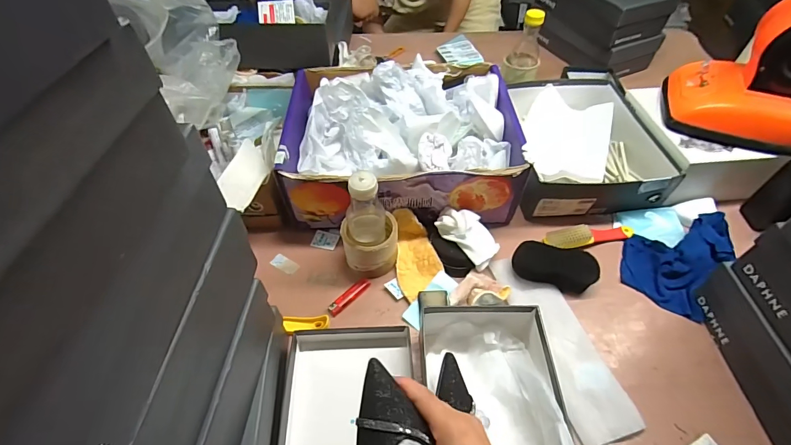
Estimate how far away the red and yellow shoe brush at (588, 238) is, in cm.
68.0
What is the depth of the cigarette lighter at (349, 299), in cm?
62.3
